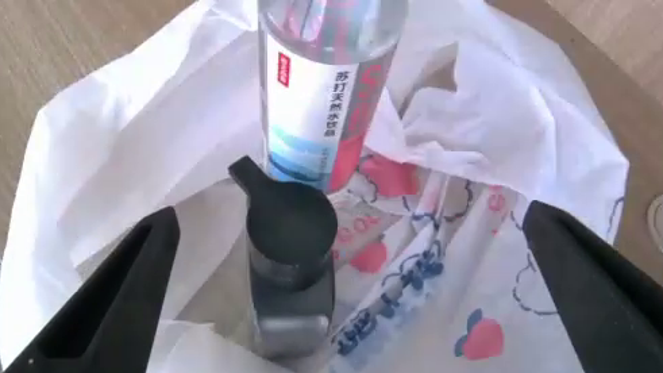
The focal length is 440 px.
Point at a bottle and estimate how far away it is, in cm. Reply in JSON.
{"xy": [330, 39], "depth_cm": 15.6}
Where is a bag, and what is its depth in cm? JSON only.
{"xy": [446, 356], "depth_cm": 26.4}
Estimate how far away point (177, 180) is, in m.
0.272
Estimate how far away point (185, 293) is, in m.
0.268
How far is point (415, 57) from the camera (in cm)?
26.0
